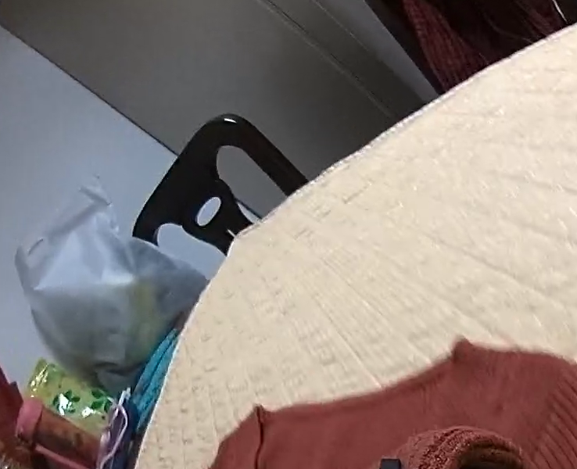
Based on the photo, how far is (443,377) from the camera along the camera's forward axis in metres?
0.21

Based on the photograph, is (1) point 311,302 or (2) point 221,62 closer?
(1) point 311,302

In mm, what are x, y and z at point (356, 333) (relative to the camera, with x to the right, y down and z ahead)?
(46, 67, 322)

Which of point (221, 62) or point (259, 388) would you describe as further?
point (221, 62)

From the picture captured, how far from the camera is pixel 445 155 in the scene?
38.5 cm

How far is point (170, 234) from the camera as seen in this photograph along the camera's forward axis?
1005 millimetres

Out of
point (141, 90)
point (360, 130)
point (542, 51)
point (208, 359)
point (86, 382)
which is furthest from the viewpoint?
point (141, 90)

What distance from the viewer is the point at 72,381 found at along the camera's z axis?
0.91 m

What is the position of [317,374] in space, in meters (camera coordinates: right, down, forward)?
(0.020, 0.098, 0.329)

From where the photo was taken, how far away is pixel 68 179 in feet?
3.80

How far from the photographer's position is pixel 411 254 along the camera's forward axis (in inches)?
12.92

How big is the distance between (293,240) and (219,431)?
23.8cm

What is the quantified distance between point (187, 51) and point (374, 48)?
0.45 m

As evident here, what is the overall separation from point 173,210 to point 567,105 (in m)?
0.79

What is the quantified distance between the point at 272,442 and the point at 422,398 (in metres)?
0.13

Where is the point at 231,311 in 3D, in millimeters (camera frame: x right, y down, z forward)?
(-74, 94, 604)

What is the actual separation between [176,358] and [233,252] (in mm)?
203

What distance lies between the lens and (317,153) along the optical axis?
1.20 meters

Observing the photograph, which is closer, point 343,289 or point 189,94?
point 343,289

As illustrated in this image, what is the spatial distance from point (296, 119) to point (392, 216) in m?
0.82

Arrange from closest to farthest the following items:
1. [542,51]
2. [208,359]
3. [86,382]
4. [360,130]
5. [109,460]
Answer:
[542,51]
[208,359]
[109,460]
[86,382]
[360,130]

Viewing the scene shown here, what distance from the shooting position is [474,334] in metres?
0.23

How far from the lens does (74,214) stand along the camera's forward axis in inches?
35.99
